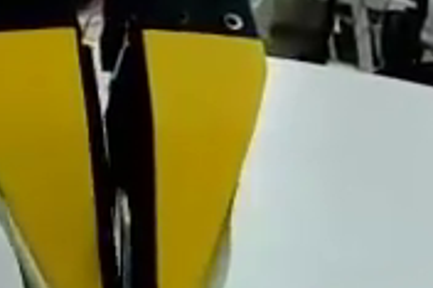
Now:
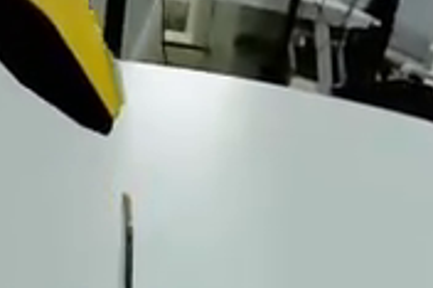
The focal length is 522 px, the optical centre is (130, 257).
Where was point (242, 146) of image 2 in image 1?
[357, 134]
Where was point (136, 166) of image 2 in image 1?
[271, 156]
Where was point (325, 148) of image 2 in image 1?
[427, 135]
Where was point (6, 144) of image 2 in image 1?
hidden
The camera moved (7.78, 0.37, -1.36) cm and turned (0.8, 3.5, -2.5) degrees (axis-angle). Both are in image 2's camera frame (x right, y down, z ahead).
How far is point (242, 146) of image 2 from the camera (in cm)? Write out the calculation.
Match in image 1: (357, 134)
Lens distortion: too large to triangulate
Estimated depth ≈ 44.2 cm
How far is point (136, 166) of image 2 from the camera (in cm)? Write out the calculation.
Match in image 1: (271, 156)
Lens distortion: too large to triangulate
Estimated depth ≈ 38.2 cm
